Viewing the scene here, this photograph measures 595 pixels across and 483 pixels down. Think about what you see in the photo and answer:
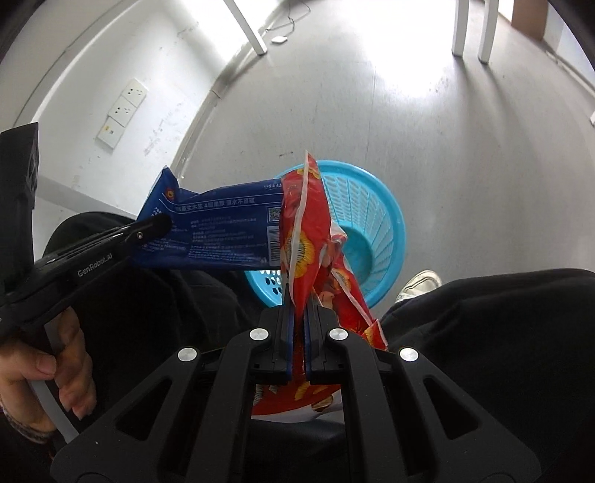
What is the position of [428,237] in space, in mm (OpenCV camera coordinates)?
(333, 6, 505)

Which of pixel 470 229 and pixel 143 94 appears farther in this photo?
pixel 143 94

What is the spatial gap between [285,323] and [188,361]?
4.2 cm

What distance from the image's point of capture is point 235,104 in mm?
848

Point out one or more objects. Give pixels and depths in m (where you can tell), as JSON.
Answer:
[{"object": "red bag", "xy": [303, 230], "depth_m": 0.120}, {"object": "blue basket", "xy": [372, 237]}]

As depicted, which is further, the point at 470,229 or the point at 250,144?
the point at 250,144

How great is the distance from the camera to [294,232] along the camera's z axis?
117mm

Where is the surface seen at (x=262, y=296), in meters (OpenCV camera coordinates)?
(-0.050, 0.093, 0.337)

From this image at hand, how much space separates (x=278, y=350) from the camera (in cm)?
7.5

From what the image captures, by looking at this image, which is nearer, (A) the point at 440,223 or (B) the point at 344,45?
(A) the point at 440,223

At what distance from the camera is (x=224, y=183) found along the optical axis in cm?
74.1

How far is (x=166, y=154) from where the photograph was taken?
0.732 m

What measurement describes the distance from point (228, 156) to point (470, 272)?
2.776 feet

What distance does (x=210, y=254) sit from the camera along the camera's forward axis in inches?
6.76

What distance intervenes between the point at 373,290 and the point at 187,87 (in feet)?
3.193

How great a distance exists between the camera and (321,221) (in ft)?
0.417

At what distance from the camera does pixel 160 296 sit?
0.603 ft

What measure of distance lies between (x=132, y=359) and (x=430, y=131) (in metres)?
0.821
